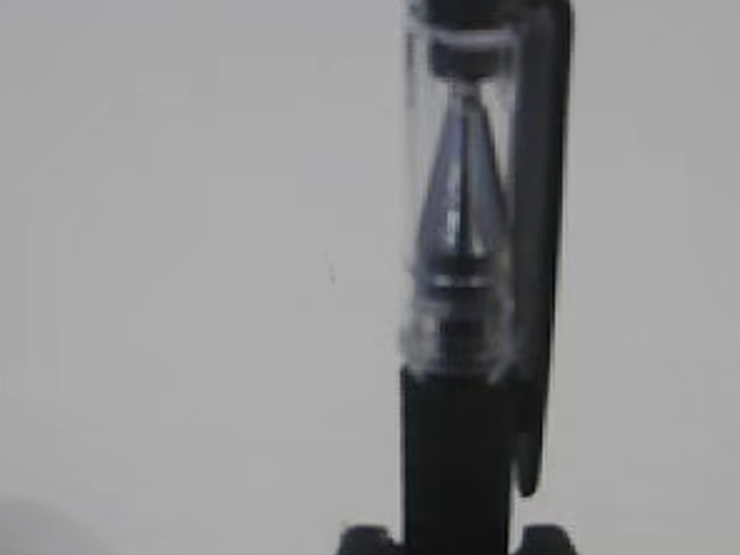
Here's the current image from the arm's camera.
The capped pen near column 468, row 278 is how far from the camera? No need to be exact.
Looks like 10 centimeters.
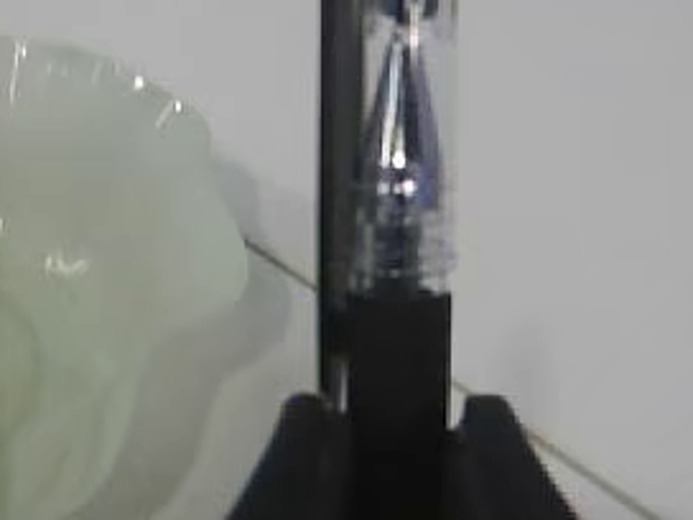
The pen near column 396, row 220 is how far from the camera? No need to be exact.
Looks like 11 centimeters.
